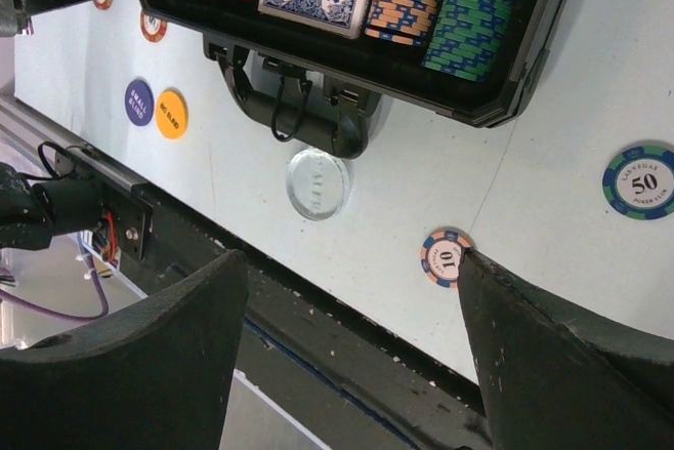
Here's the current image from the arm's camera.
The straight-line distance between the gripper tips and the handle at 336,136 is 18 centimeters.
